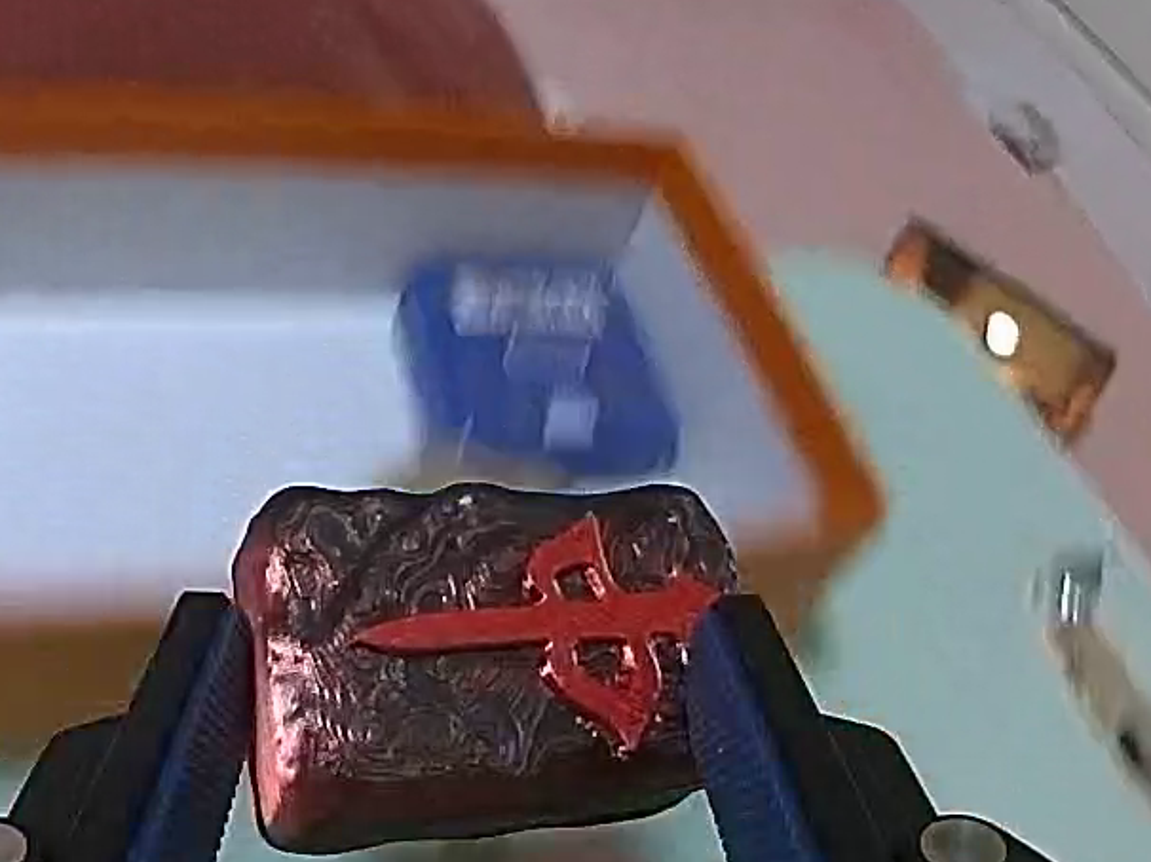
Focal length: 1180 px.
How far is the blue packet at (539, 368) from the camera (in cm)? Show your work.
Real size ≈ 6.4 cm
Endpoints: (405, 368), (658, 368)
Size in pixels = 658 − 405 = 253 px
Distance from the camera = focal length × real size / size in pixels = 1180 × 6.4 / 253 = 29.8 cm
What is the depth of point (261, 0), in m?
0.315
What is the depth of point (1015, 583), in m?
0.318
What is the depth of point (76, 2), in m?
0.291
